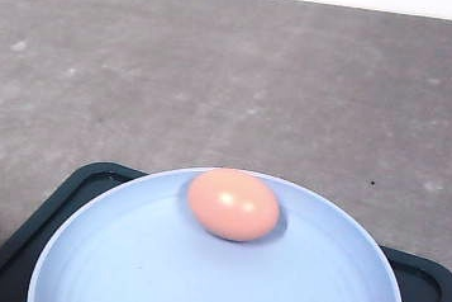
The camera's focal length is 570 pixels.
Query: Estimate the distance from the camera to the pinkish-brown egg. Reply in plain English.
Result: The range from the camera to the pinkish-brown egg is 0.341m.
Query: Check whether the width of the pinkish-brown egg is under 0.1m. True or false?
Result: True
